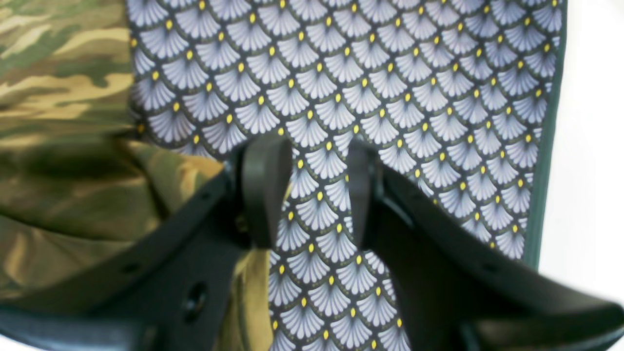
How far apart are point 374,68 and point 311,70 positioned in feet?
0.171

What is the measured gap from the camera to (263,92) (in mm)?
200

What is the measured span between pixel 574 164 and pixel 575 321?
0.279 meters

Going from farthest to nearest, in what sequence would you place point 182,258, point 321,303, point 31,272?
point 321,303, point 31,272, point 182,258

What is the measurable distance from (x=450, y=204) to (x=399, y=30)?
0.150 m

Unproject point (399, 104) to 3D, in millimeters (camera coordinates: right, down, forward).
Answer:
(70, -58, 218)

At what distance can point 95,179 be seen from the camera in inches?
5.81

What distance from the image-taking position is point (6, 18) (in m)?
0.174

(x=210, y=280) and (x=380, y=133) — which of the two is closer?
(x=210, y=280)

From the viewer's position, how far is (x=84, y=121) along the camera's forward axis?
6.69 inches

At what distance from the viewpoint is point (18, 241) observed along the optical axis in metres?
0.140

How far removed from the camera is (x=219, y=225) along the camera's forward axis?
0.082 metres

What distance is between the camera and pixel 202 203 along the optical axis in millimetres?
79

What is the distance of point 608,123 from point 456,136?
0.166 meters

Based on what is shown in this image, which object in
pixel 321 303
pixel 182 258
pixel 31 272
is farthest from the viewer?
pixel 321 303

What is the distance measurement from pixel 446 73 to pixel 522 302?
223 millimetres

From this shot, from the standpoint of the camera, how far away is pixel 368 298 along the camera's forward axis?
206 mm

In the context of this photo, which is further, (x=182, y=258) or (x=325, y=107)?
(x=325, y=107)

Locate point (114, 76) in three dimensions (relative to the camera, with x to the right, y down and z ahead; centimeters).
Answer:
(-13.5, -6.8, 18.1)

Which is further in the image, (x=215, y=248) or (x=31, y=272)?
(x=31, y=272)

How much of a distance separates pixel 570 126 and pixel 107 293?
34.1 cm

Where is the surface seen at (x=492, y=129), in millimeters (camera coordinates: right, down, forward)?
(155, -39, 228)

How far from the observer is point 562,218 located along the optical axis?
232 millimetres
